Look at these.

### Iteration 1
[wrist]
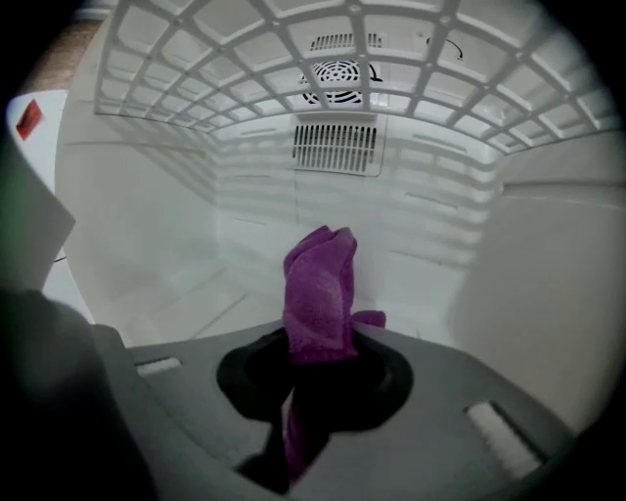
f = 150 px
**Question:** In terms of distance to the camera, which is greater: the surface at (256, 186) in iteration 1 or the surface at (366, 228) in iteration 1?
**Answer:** The surface at (256, 186) in iteration 1.


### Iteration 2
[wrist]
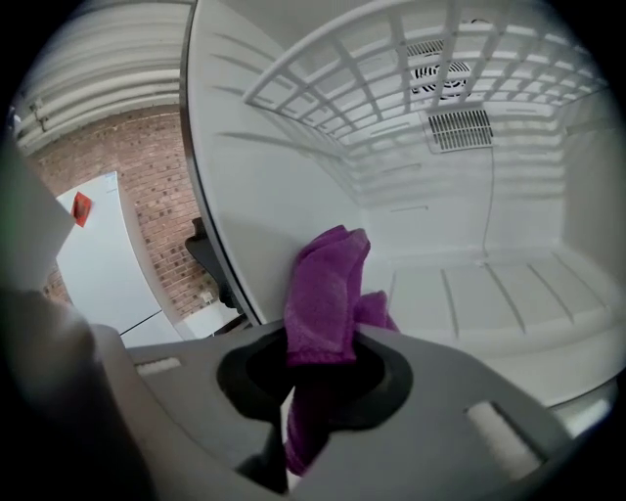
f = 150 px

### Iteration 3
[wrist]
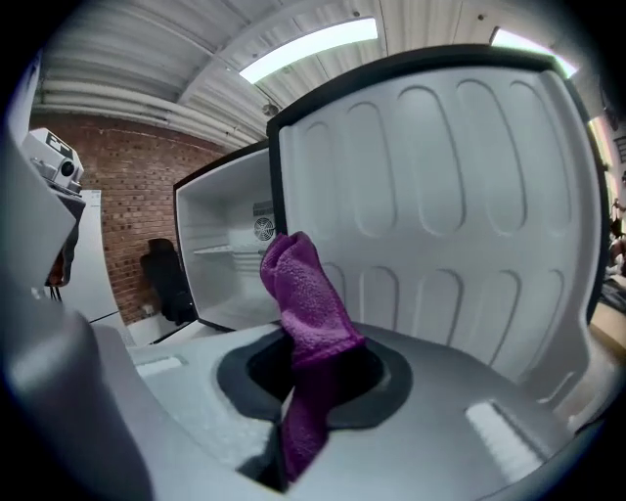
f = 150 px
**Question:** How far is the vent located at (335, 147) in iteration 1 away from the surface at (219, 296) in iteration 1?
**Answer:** Approx. 207 millimeters.

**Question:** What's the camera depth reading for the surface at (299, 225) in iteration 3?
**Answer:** Approx. 176 millimeters.


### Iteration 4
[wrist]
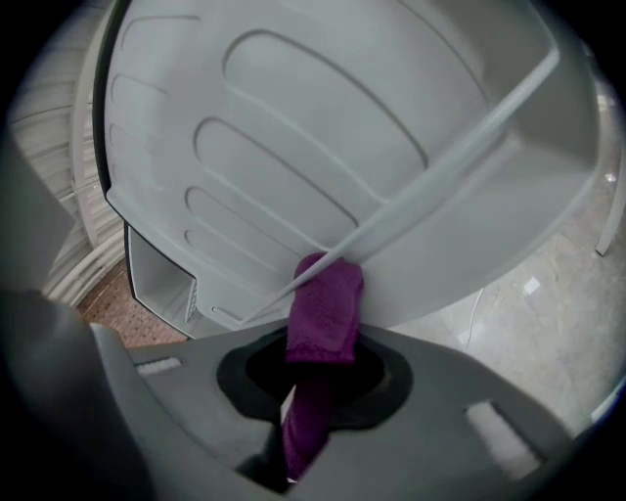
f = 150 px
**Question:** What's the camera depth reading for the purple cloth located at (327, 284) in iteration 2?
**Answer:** Approx. 94 millimeters.

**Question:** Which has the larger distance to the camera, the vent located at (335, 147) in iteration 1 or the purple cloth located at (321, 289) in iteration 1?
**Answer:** The vent.

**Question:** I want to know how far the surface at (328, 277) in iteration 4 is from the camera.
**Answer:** Approx. 98 millimeters.

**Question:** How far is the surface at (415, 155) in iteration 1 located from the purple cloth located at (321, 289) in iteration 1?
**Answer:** Approx. 145 millimeters.

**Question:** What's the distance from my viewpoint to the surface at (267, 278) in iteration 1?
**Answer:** Approx. 200 millimeters.

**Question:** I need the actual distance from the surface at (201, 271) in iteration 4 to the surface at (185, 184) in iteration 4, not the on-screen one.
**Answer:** Approx. 108 millimeters.

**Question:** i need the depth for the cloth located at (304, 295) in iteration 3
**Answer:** Approx. 90 millimeters.

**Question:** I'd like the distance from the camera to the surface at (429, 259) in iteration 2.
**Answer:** Approx. 191 millimeters.

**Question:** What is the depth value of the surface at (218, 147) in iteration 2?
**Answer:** Approx. 65 millimeters.

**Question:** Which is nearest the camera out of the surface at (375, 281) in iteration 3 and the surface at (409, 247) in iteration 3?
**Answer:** The surface at (409, 247) in iteration 3.

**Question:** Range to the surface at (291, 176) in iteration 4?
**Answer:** Approx. 81 millimeters.

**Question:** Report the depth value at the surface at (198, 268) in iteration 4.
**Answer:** Approx. 151 millimeters.

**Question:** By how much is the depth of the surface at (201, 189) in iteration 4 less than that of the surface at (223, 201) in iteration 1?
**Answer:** 103 millimeters.

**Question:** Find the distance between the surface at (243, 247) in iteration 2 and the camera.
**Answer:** Approx. 79 millimeters.

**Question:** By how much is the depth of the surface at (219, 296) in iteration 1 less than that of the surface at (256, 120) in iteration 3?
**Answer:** 1596 millimeters.

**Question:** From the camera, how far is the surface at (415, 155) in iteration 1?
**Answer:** Approx. 110 millimeters.

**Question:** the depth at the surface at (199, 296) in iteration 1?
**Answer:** Approx. 140 millimeters.

